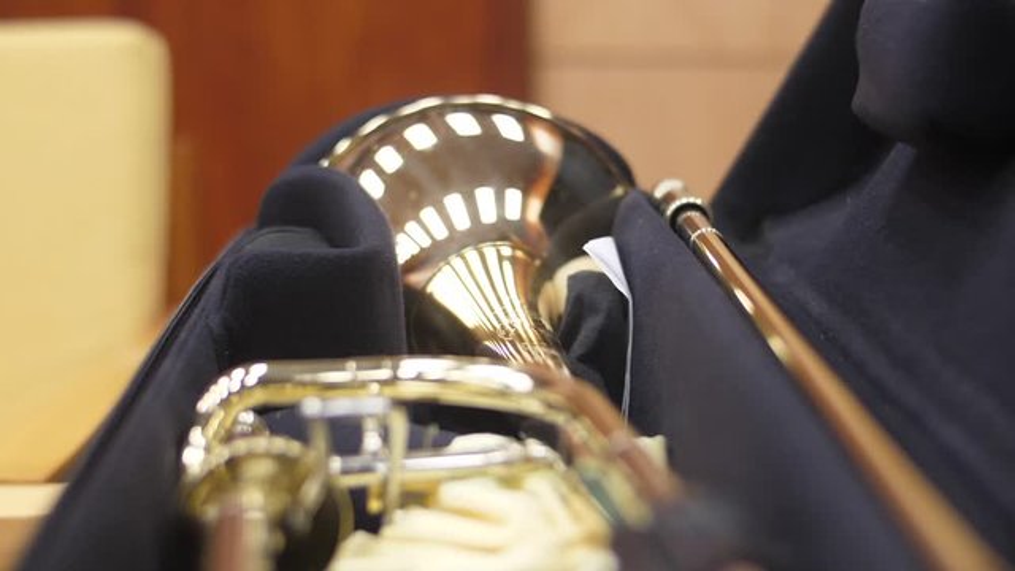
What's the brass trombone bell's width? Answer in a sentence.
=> The span of the brass trombone bell from edge to edge is 7.1 in.
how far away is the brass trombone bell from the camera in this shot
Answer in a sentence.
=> The range from the camera to the brass trombone bell is 41.0 in.
